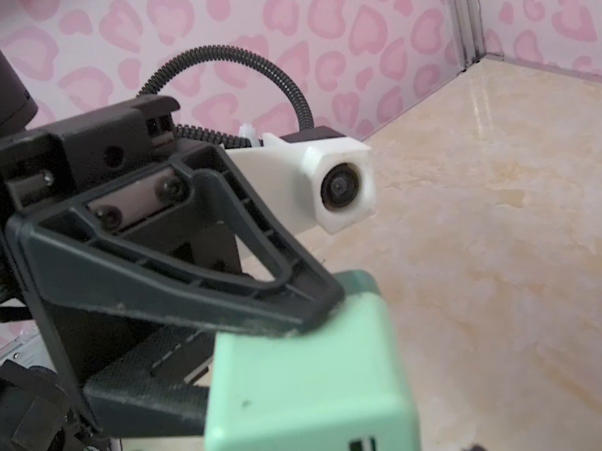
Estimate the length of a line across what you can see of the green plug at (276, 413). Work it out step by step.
Physical size ≈ 3.9 cm
Edges: (204, 435), (405, 376)
Size in the image = sqrt((405 - 204)^2 + (435 - 376)^2) = 209 px
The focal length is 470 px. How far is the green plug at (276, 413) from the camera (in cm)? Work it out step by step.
Distance from the camera = focal length * physical size / size in the image = 470 * 3.9 / 209 = 8.8 cm
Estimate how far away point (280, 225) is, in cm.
12.9
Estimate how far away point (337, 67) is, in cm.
76.6
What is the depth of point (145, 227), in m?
0.138
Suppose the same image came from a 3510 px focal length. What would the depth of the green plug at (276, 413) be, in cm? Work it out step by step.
Distance from the camera = focal length * physical size / size in the image = 3510 * 3.9 / 209 = 65.5 cm
